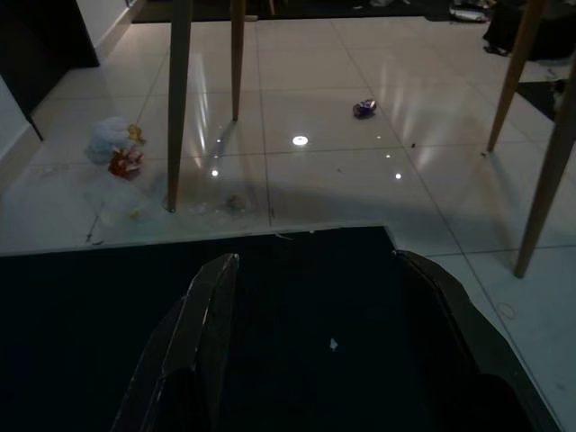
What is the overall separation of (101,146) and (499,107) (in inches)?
56.11

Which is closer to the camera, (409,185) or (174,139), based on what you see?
(174,139)

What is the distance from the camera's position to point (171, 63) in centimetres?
88.5

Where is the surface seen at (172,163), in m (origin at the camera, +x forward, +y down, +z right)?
(1.043, -0.146, -0.329)

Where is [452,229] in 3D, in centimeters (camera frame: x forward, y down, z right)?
(112.5, 4.5, 50.8)

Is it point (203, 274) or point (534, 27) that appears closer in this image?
point (203, 274)

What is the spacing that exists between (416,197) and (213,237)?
0.678 m

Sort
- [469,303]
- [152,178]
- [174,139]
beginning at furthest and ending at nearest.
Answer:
[152,178] > [174,139] > [469,303]

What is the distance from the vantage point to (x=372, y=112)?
5.290 feet

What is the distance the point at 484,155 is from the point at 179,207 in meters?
1.150

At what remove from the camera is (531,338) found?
880 mm

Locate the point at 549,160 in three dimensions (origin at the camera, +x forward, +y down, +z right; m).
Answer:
(0.846, -0.126, 0.609)

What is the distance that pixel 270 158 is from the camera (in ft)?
4.471

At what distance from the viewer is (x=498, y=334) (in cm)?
7.2

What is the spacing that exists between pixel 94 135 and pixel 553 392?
154.3 centimetres

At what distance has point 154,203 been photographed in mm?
1178

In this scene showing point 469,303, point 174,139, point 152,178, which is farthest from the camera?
point 152,178

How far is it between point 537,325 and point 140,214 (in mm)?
1137

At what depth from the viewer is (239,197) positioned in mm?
1209

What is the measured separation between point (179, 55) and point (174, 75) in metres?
0.050

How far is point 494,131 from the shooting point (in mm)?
1344

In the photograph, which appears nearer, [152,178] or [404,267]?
[404,267]

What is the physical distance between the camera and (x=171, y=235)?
108.3 cm
